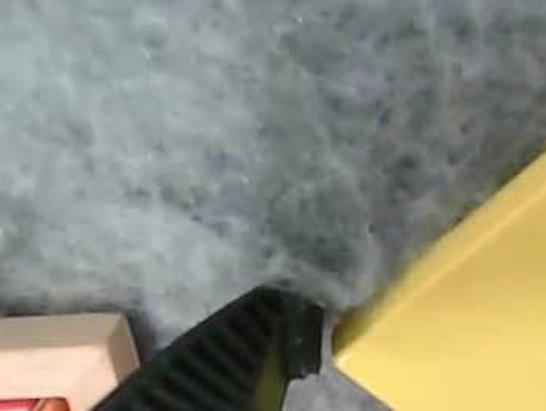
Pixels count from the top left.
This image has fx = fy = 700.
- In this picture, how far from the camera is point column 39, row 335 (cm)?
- 12.0 centimetres
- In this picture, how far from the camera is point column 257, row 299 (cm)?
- 11.3 centimetres
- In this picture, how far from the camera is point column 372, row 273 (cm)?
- 11.2 centimetres
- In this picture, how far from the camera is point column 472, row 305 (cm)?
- 10.3 centimetres
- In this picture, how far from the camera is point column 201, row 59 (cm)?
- 10.0 centimetres
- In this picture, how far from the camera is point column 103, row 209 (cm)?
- 11.4 centimetres
